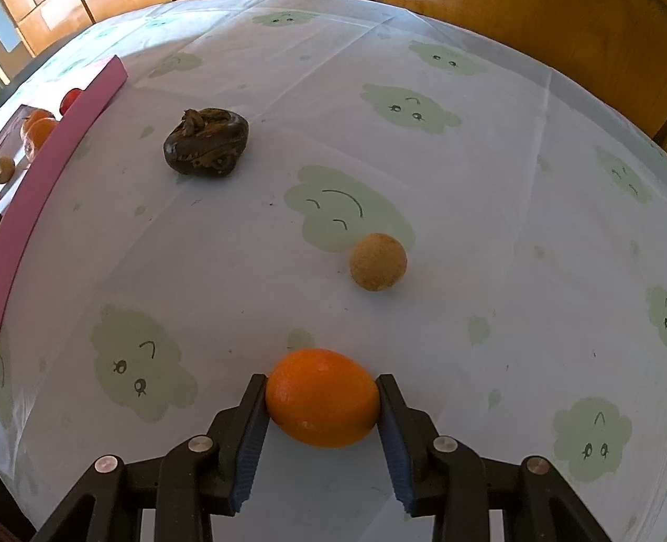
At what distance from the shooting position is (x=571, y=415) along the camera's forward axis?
0.112 meters

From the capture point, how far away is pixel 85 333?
5.03 inches

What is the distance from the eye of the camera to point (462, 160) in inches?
6.68

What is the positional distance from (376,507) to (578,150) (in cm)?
26.5

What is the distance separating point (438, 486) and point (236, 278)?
0.379 ft

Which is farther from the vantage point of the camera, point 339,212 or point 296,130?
point 296,130

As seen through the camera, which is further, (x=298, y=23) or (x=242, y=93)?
(x=298, y=23)

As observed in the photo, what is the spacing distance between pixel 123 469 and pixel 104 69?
12.21 inches

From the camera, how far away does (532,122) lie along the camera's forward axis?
0.189 meters

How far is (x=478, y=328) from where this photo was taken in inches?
5.15

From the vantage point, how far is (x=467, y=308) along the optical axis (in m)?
0.134

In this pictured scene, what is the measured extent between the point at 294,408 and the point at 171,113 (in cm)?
21.4

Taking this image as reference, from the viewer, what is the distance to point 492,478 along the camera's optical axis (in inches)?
2.45

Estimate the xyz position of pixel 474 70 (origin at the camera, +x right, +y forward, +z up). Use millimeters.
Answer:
(118, 213, 169)

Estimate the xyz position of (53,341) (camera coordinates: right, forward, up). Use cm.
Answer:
(-15.4, 12.5, -3.5)

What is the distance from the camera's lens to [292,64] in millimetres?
211

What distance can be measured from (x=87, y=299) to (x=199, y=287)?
0.230ft

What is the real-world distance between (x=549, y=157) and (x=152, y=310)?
0.256 metres

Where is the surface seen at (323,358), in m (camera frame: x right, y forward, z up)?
(-0.003, 0.105, -0.029)

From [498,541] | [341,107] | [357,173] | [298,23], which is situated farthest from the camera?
[298,23]

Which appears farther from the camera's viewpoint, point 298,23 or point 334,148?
point 298,23

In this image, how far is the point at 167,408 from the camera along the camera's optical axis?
11.6 cm

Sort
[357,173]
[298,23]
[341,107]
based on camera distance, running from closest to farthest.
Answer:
1. [357,173]
2. [341,107]
3. [298,23]
